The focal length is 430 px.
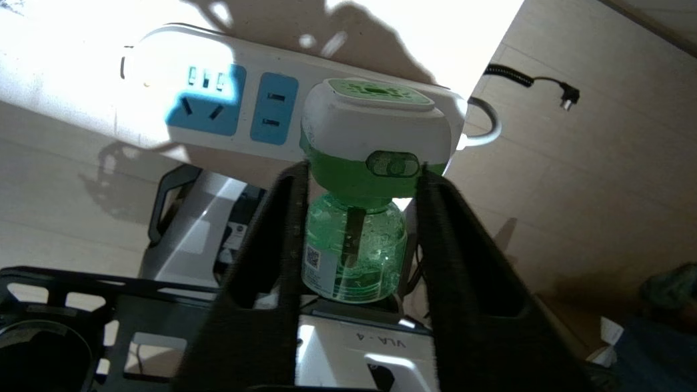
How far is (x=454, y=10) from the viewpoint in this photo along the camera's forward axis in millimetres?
243

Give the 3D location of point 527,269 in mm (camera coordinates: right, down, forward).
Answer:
(543, 224, 1340)

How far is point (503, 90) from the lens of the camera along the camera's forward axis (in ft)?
3.499

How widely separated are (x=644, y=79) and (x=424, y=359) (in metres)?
1.042

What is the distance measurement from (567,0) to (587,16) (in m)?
0.071

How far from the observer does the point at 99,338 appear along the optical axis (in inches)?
16.36

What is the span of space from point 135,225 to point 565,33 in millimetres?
1137

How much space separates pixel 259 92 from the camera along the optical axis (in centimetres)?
21.1

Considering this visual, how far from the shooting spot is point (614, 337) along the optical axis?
1042mm

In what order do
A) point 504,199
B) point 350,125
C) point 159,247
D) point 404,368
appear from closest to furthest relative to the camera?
point 350,125 < point 404,368 < point 159,247 < point 504,199

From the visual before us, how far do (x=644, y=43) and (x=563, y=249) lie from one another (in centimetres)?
59.3

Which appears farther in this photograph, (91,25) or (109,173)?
(109,173)

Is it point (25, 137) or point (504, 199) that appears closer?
point (25, 137)

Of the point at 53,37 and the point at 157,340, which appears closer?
the point at 53,37

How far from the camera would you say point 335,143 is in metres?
0.148

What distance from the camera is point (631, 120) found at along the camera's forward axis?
1.183 metres

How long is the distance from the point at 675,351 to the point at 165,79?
1230 mm

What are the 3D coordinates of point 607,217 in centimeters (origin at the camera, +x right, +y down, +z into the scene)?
(76.5, 6.2, 131.5)

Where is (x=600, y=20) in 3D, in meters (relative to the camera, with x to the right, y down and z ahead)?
(0.592, -0.414, 1.043)

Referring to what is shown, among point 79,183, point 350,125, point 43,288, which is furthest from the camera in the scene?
point 79,183

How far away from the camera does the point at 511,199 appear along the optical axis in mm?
1213

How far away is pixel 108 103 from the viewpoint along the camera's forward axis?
223 mm

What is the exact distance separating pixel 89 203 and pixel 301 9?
99.1cm
